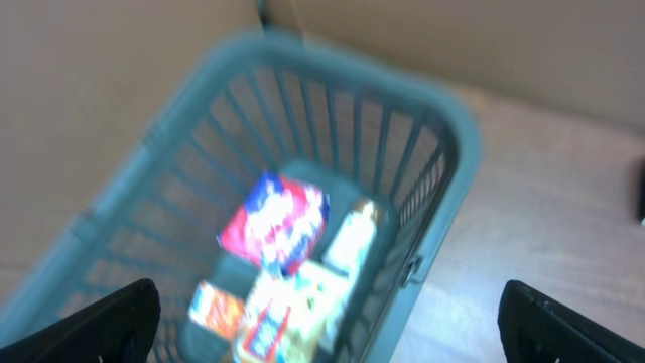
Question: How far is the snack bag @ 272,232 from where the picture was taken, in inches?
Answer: About 18.1 inches from the camera.

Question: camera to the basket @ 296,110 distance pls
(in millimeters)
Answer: 440 millimeters or so.

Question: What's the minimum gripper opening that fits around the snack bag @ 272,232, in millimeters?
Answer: It measures about 122 millimeters.

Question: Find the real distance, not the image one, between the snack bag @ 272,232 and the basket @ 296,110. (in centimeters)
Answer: 17.2 centimeters

